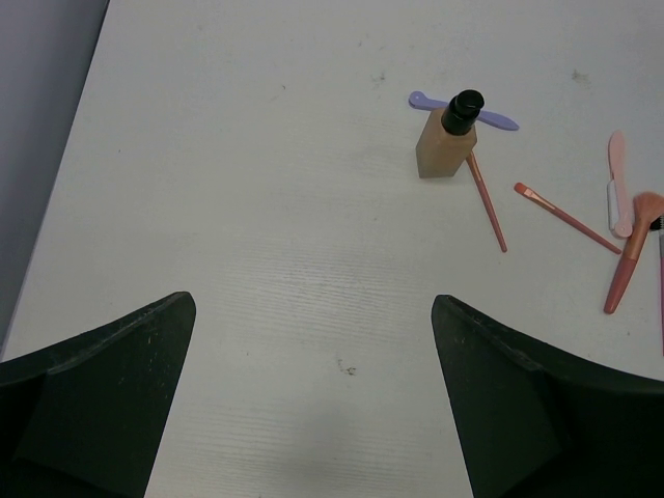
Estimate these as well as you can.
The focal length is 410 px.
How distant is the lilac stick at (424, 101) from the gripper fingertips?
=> That's about 29.5 centimeters.
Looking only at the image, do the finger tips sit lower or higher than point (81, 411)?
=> In the image, the finger tips appear higher than point (81, 411).
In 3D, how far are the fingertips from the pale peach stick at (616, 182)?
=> Around 34.9 centimeters, I'd say.
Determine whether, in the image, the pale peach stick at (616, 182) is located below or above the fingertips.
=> The pale peach stick at (616, 182) appears above the fingertips in the image.
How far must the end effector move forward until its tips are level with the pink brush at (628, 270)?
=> Roughly 12.4 centimeters ahead of the tips.
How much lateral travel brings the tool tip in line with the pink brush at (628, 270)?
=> My estimate is 25.7 centimeters right.
